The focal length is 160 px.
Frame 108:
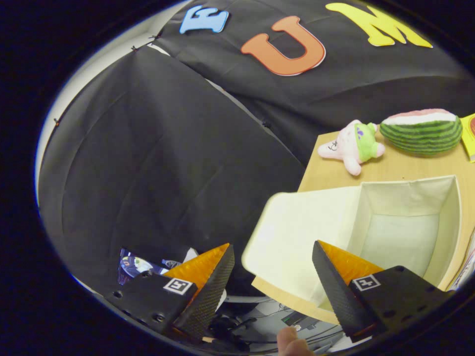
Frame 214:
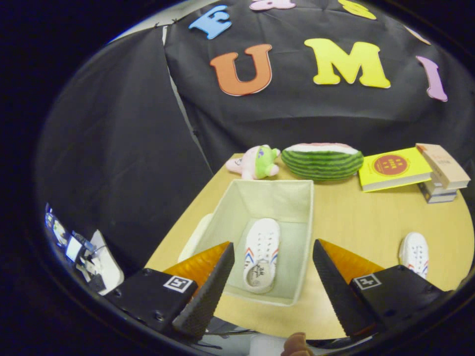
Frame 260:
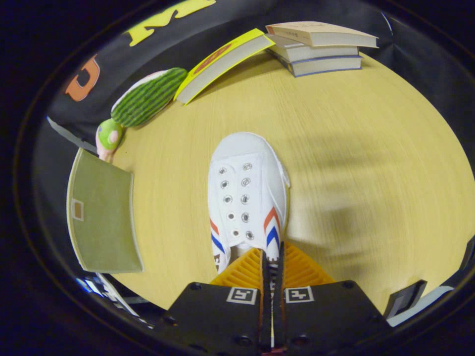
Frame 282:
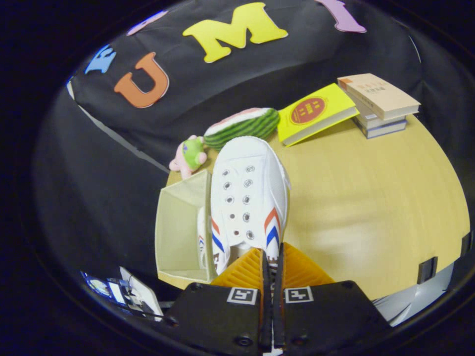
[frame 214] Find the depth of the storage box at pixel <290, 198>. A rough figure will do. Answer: 34 cm
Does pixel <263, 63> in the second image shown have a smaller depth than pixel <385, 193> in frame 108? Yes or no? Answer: no
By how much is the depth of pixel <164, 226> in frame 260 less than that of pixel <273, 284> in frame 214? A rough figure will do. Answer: 4 cm
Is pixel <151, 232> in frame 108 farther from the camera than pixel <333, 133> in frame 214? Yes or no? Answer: yes
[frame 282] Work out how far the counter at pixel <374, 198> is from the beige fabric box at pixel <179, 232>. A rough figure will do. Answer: 56 cm
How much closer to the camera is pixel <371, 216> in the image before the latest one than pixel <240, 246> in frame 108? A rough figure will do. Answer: 84 cm
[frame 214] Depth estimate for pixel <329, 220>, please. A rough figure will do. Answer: 38 cm
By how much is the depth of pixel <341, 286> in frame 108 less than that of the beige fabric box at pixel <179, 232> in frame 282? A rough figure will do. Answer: 40 cm
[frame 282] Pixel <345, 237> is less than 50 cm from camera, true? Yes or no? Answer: yes
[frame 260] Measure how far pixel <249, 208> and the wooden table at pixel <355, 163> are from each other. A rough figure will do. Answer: 14 cm
